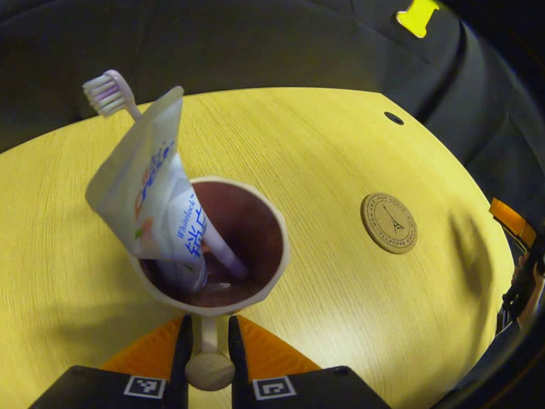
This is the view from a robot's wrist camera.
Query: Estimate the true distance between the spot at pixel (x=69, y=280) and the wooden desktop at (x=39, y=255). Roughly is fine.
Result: 52 mm
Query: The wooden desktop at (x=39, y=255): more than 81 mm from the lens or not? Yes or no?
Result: Yes
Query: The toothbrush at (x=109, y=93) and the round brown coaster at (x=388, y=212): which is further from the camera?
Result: The round brown coaster
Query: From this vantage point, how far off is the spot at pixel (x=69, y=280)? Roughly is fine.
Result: 137 mm
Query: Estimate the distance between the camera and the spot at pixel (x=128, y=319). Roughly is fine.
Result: 140 mm
